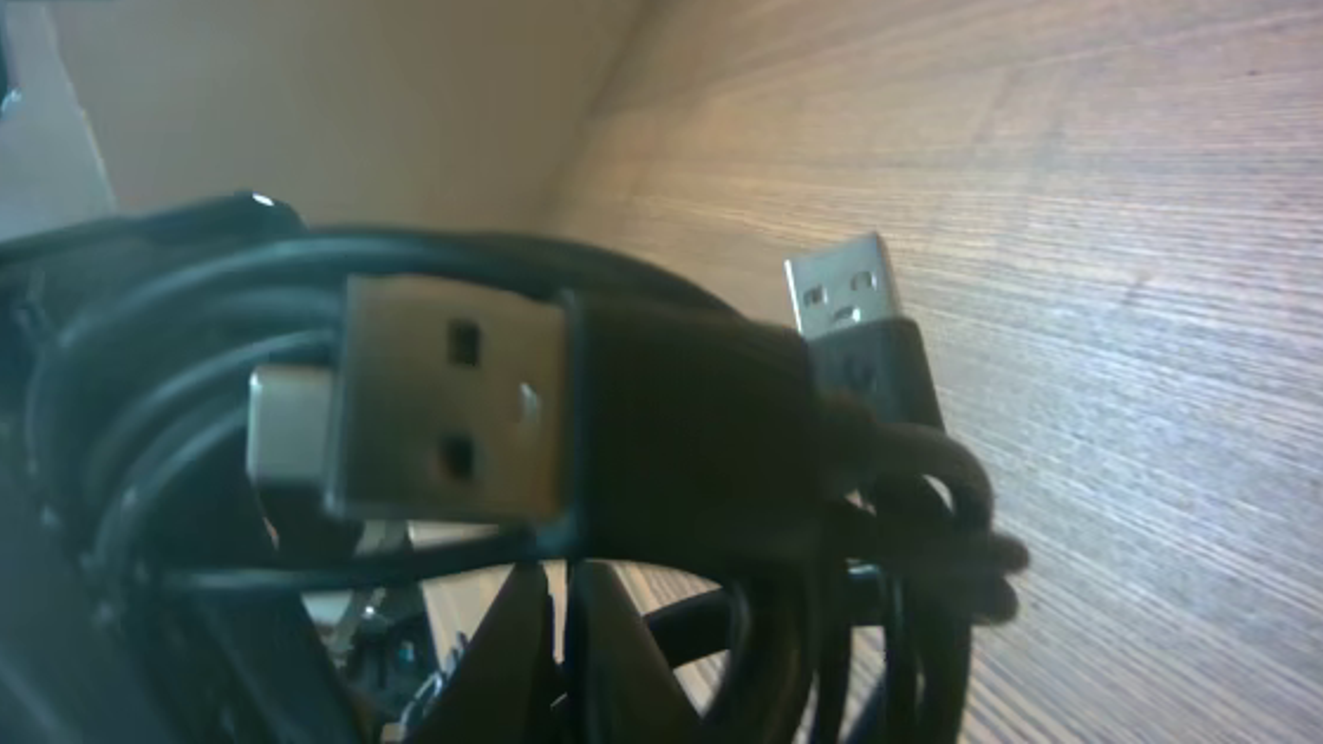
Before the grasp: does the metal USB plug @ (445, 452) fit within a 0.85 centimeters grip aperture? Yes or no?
No.
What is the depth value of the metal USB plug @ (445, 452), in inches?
2.6 inches.
